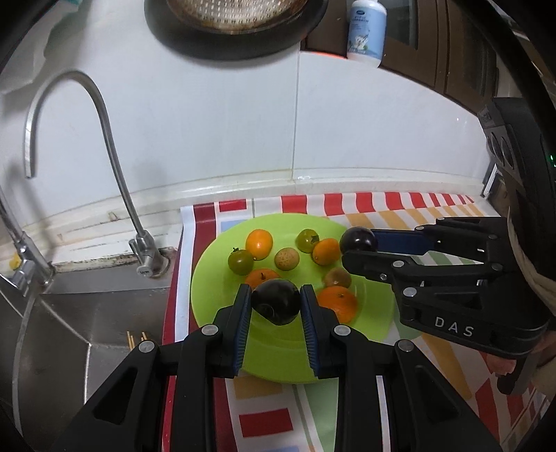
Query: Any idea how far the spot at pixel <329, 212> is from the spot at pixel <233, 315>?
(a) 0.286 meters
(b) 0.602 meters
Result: a
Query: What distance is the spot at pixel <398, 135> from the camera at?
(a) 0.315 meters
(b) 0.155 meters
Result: a
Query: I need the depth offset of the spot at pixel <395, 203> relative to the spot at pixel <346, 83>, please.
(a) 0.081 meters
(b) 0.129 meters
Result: b
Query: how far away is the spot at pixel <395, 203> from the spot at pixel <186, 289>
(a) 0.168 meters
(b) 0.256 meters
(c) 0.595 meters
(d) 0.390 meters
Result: d
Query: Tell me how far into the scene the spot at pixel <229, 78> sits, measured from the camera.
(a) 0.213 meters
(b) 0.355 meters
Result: a
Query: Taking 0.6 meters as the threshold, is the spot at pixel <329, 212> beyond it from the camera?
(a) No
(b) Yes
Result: a
